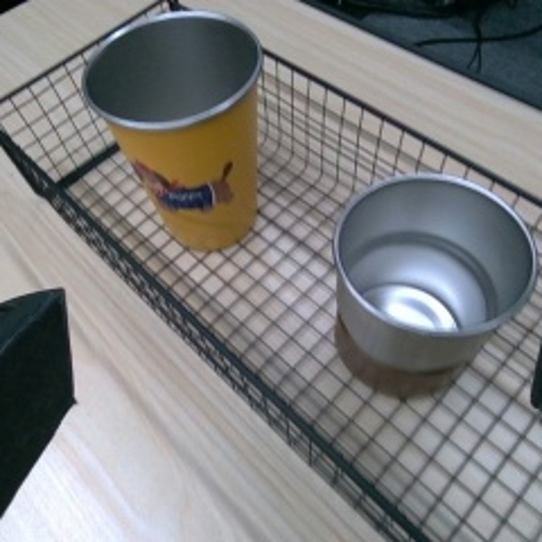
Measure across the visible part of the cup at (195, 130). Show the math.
Actual size ≈ 6.9 cm
Endpoints: (110, 128), (257, 132)
Size in pixels = sqrt((257 - 110)^2 + (132 - 128)^2) = 147 px
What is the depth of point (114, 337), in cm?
28.5
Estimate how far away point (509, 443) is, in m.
0.234
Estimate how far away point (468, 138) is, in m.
0.341
